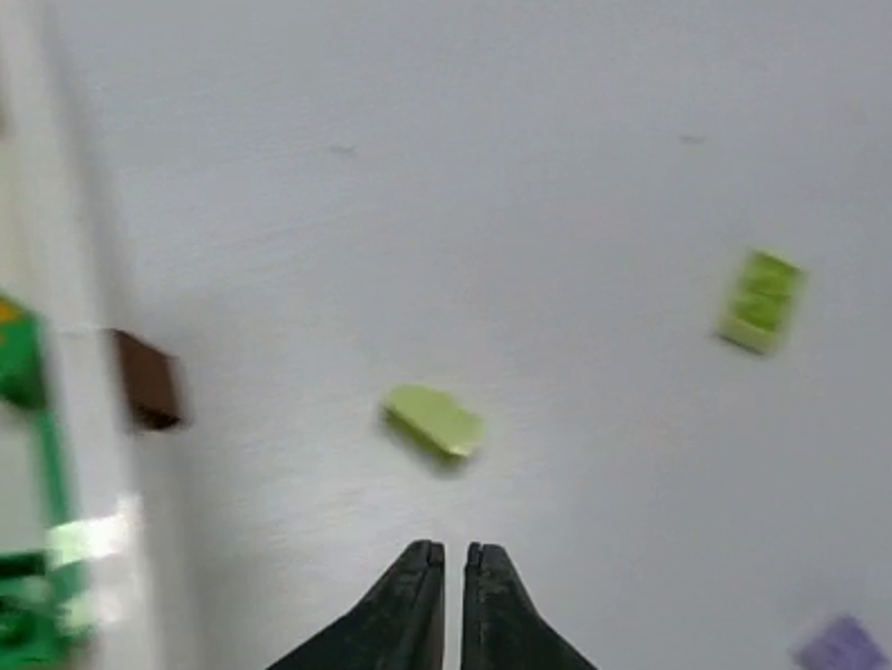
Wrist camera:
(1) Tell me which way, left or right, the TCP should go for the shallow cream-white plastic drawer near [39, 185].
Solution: left
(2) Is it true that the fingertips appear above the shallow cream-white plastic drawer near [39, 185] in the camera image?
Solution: no
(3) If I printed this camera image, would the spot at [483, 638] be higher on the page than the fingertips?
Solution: no
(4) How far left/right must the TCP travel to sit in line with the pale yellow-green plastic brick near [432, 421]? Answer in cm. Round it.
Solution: left: 2
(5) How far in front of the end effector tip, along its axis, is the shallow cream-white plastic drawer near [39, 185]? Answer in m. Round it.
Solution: 0.11
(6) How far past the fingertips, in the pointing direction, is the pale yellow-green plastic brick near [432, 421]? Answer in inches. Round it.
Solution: 8
